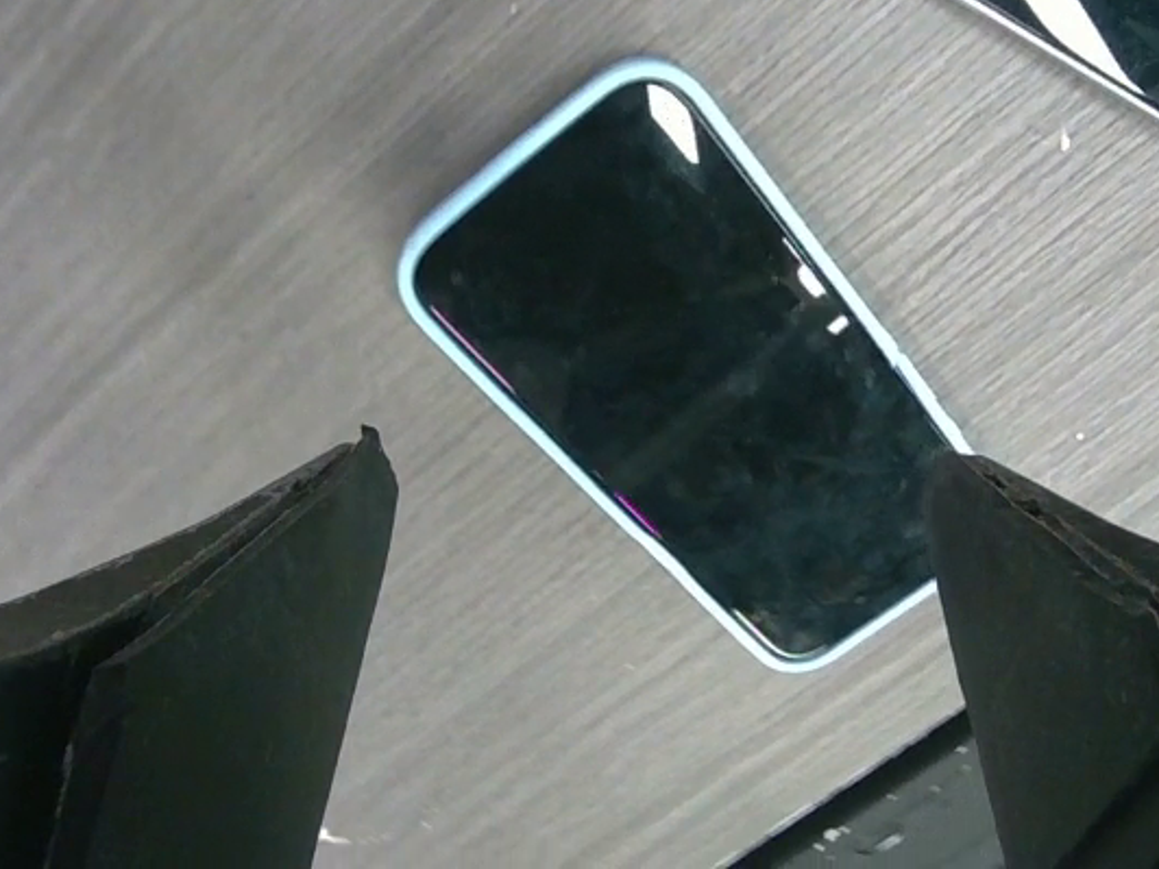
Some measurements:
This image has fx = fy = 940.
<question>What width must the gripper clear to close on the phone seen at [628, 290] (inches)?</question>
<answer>approximately 3.0 inches</answer>
